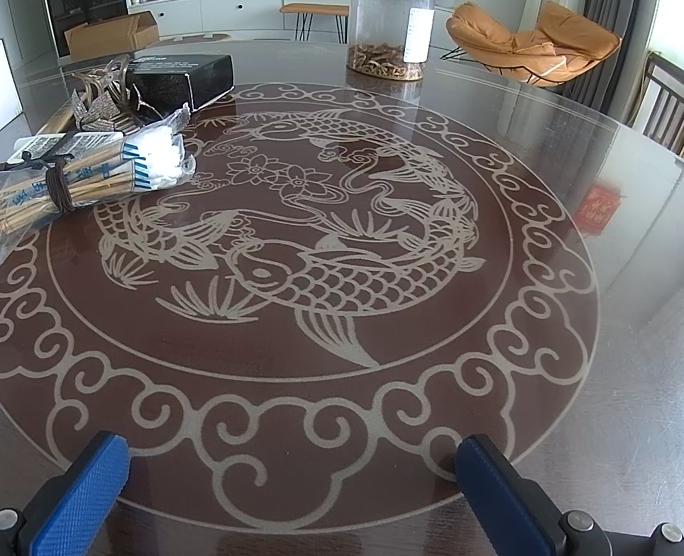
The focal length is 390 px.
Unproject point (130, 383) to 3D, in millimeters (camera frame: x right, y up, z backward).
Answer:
(-74, -36, -117)

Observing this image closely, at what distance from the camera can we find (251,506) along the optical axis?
9.6 cm

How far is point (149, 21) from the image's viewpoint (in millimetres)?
2061

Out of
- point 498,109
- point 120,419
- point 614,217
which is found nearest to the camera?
point 120,419

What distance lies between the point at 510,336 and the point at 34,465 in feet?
0.620

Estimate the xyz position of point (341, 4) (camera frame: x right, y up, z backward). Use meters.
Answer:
(0.067, 1.795, -2.081)

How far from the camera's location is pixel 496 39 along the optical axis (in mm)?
1657

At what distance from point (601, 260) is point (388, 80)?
0.260 metres

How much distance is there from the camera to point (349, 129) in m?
0.259

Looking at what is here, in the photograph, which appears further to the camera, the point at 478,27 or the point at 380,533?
the point at 478,27

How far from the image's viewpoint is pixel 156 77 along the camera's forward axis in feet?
0.804

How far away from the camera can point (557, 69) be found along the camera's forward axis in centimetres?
137.0

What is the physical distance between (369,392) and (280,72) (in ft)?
1.096

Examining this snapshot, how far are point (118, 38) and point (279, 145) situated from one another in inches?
106.97

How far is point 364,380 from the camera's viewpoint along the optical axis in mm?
130

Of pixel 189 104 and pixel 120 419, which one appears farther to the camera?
pixel 189 104

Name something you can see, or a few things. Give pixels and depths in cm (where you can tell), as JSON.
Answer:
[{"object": "bagged chopsticks", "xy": [52, 194], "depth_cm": 15.5}, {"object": "table", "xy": [661, 334]}, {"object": "black box", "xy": [182, 75], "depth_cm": 24.0}]

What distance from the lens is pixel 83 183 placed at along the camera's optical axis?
6.41 inches
